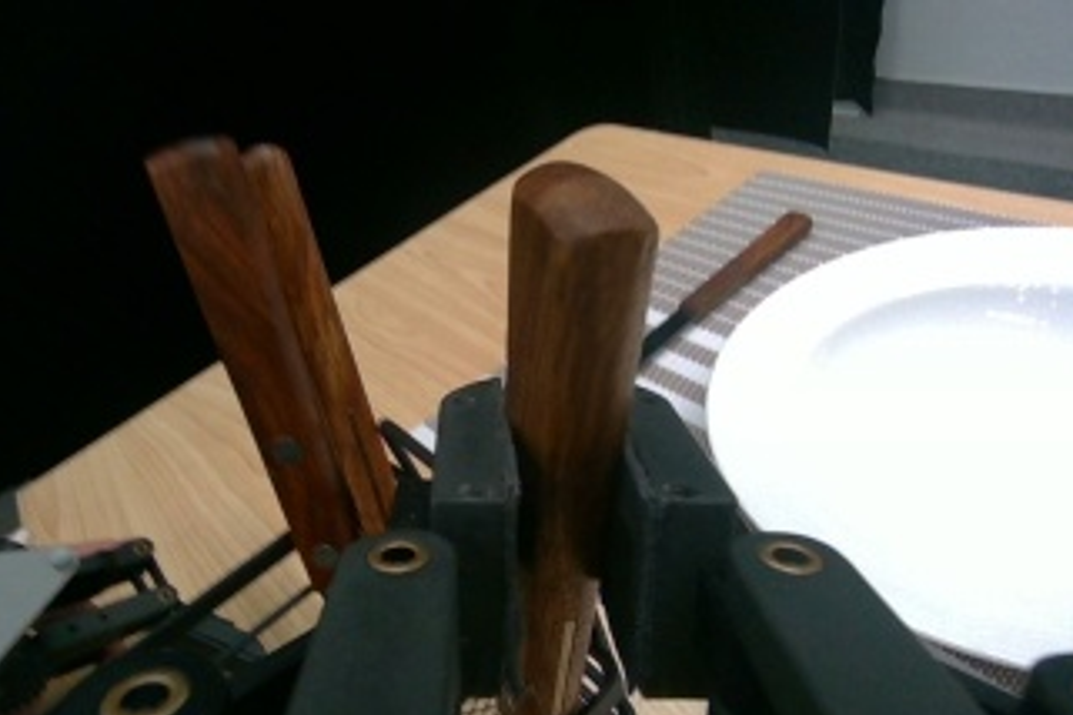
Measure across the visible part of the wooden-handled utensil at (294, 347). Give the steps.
Physical span ≈ 2.5 cm
Edges: (229, 373), (341, 330)
Span in pixels = √((341 - 229)² + (373 - 330)²) = 120 px
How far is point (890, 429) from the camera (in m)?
0.289
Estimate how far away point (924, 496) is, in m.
0.263
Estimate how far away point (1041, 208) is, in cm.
37.4
